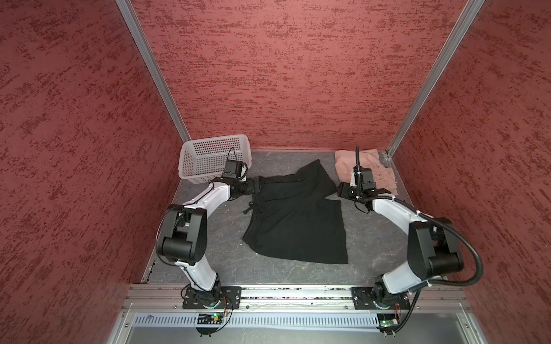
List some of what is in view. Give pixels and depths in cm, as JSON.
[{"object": "black shorts", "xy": [295, 215], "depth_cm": 94.5}, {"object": "white plastic basket", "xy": [201, 159], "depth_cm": 118.4}]
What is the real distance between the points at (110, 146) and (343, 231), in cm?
92.5
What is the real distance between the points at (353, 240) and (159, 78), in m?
1.10
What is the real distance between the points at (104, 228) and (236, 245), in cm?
45.4
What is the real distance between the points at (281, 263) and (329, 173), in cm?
53.5
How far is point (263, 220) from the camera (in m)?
0.92
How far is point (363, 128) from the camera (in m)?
1.15
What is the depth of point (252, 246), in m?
0.87
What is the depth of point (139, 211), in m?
0.81
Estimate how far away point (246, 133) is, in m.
1.17
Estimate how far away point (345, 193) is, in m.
0.86
